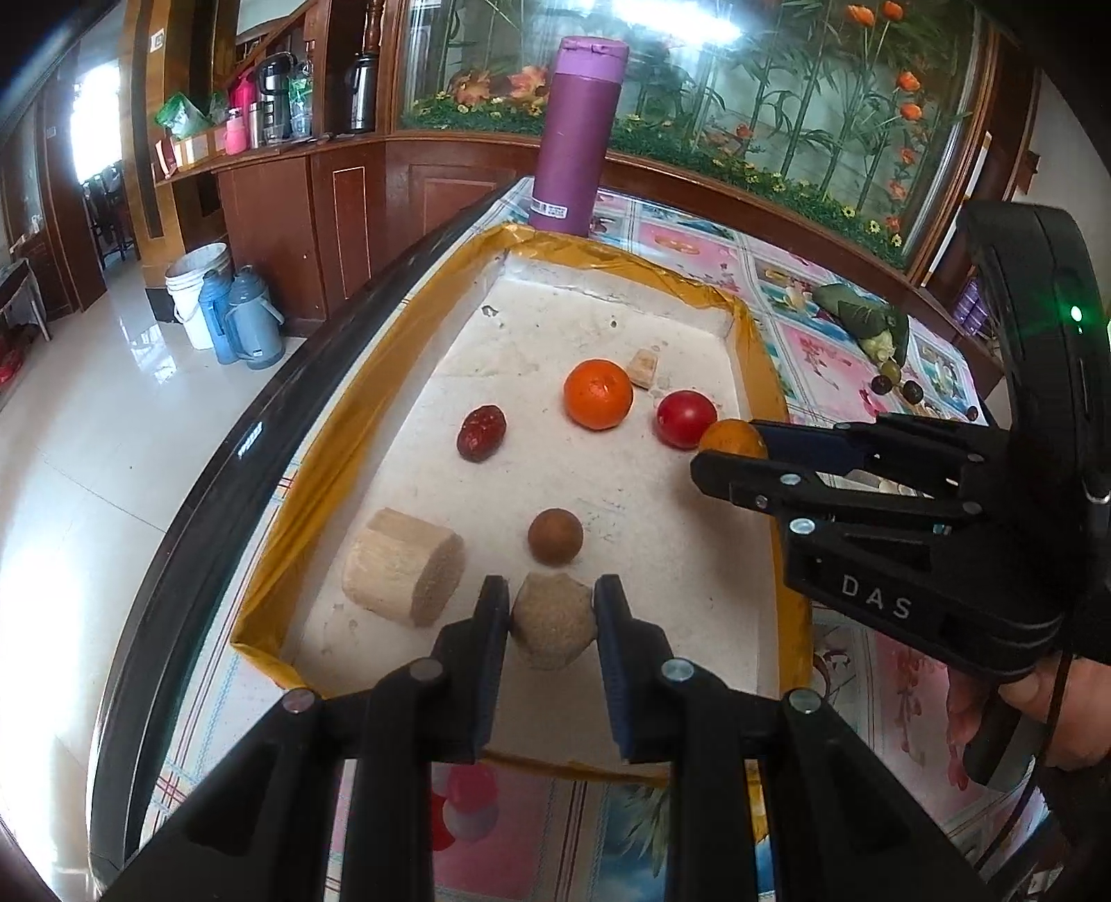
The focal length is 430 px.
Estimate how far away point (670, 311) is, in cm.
28.6
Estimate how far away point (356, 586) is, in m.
0.12
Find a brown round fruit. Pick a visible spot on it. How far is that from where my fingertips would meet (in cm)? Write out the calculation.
Where the fingertips would meet: pixel (548, 589), depth ≈ 13.1 cm
Brown round fruit: pixel (557, 531), depth ≈ 15.7 cm
Forward = object depth - fingertip depth = 15.7 - 13.1 = 2.6 cm
Right of the fingertips ≈ 0.3 cm
Down from the fingertips ≈ -1.5 cm
Straight-line distance = √(forward² + right² + down²) = √(2.6² + 0.3² + (-1.5)²) = 3.0 cm
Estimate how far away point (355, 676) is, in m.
0.13
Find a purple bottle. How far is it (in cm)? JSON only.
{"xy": [564, 189], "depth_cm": 33.1}
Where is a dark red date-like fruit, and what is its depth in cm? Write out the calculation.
Location: (484, 427)
Opposite edges: (461, 426), (503, 440)
Span in pixels = √((503 - 461)² + (440 - 426)²) = 44 px
Real span ≈ 2.0 cm
Distance from the camera = focal length × real span / span in pixels = 430 × 2.0 / 44 = 19.5 cm
